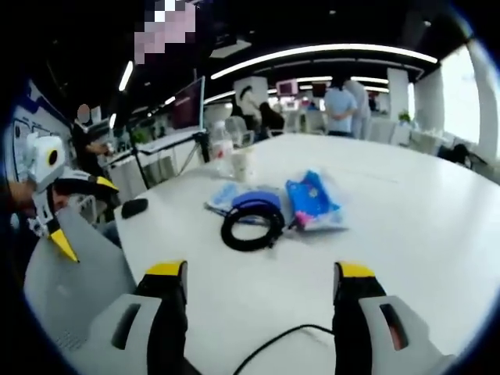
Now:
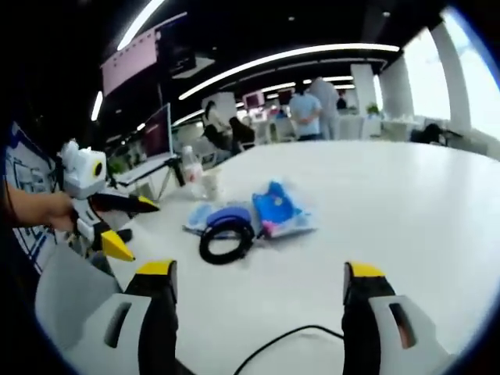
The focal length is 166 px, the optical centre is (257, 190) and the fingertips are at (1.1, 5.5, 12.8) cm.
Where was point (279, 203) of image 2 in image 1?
[313, 195]
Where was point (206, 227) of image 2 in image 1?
[231, 208]
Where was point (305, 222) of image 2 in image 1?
[340, 220]
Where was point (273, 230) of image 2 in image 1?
[306, 223]
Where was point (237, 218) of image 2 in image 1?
[267, 203]
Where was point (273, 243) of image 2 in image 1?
[304, 236]
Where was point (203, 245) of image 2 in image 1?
[226, 227]
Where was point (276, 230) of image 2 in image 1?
[309, 223]
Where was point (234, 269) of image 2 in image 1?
[258, 258]
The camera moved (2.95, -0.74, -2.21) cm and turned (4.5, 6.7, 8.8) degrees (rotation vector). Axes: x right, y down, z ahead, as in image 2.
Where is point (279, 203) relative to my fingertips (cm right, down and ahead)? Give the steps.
Same point in image 1: (313, 195)
Lens distortion: too large to triangulate
Depth: about 33.5 cm
Right of the camera = (x - centre x) * depth / focal length = (279 - 257) * 33.5 / 166 = 4.4 cm
Down from the camera = (y - centre y) * depth / focal length = (203 - 190) * 33.5 / 166 = 2.6 cm
Offset = (right, down, depth) - fingertips = (4.4, 2.6, 33.5) - (1.1, 5.5, 12.8) = (3.3, -2.9, 20.7) cm
Between the fingers? no
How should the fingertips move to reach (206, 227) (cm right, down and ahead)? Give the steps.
Same point in image 1: (231, 208)
Lens distortion: small
Without the rotation = (231, 208) rotated by (-4.5, -6.7, -8.8) degrees = (214, 227)
Disparity in x = 214 - 206 = 8 px, too small to triangulate
Depth: about 35.6 cm
Right of the camera: about -11.6 cm
Down from the camera: about 8.5 cm
Offset = (right, down, depth) - fingertips = (-11.6, 8.5, 35.6) - (1.1, 5.5, 12.8) = (-12.7, 3.0, 22.8) cm
Between the fingers? no
